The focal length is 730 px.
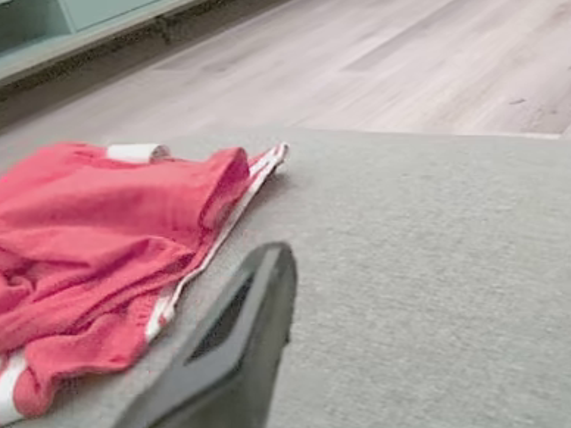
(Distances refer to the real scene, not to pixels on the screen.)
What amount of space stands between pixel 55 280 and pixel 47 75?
8.111 feet

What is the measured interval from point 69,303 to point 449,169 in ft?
0.68

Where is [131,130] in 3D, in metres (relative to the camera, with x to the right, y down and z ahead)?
(-0.372, -0.209, 1.920)

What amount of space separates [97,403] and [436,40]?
180.0 cm

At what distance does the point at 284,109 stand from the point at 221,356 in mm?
1699

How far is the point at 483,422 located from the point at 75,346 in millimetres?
177

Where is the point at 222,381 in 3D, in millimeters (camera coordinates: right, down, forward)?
(-7, 19, 85)

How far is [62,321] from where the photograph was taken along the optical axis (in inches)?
13.02

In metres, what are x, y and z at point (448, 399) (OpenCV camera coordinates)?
(0.054, 0.062, 0.237)

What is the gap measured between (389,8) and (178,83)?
2.437 ft

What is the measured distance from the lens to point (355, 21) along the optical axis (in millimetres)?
2372

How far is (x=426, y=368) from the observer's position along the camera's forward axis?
254mm

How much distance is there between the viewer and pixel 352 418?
24.6 centimetres

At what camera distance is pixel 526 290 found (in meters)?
0.28

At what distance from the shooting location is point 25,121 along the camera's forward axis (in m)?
2.24

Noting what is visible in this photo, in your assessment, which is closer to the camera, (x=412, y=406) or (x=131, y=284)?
(x=412, y=406)

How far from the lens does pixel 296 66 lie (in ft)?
6.78

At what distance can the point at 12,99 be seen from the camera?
2.53 metres

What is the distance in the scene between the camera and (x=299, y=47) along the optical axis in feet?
7.34
